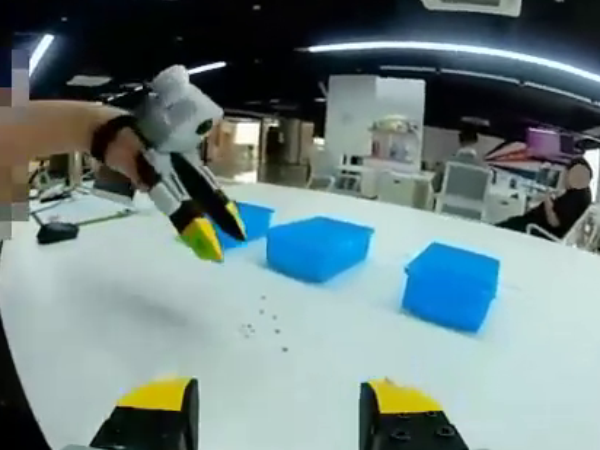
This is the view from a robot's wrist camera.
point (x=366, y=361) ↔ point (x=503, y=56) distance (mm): 4125
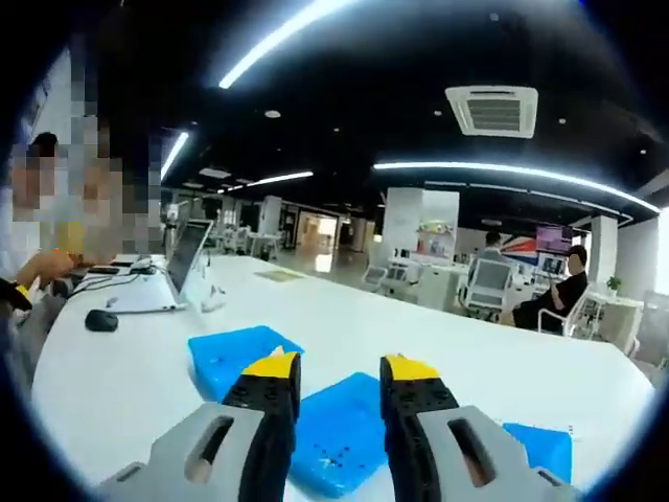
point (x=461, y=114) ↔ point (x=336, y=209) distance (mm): 3134
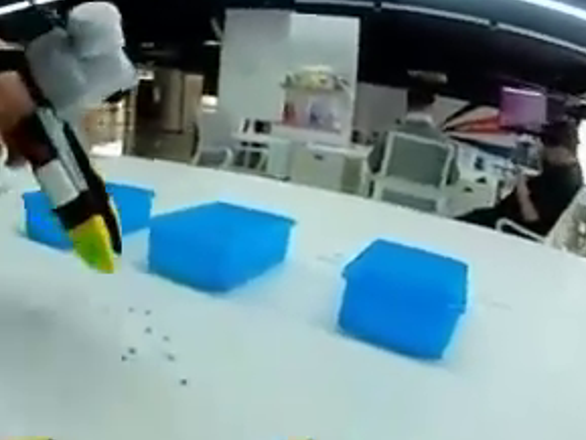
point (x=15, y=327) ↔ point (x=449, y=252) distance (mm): 691
